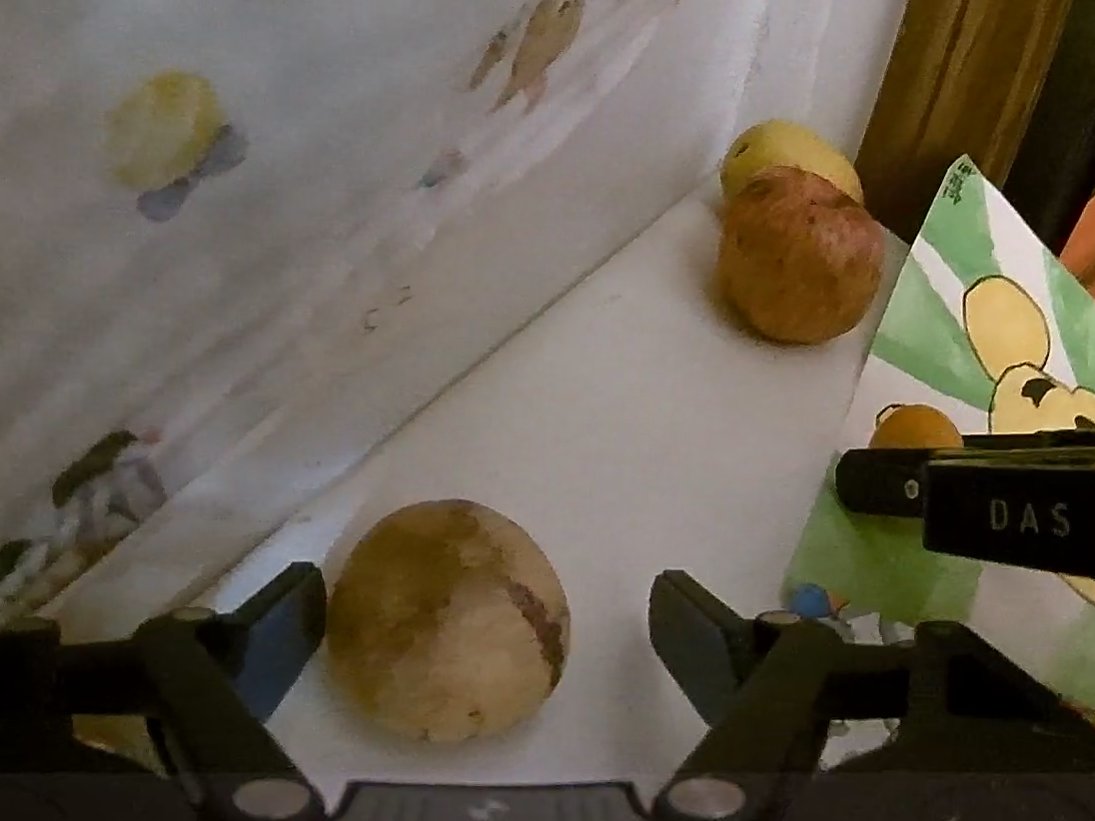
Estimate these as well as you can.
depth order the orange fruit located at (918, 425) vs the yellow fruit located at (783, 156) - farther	yellow fruit
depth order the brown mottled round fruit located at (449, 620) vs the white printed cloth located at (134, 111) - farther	brown mottled round fruit
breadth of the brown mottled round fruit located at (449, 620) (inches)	1.8
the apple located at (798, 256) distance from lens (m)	0.232
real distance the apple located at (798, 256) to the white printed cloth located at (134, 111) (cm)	21.7
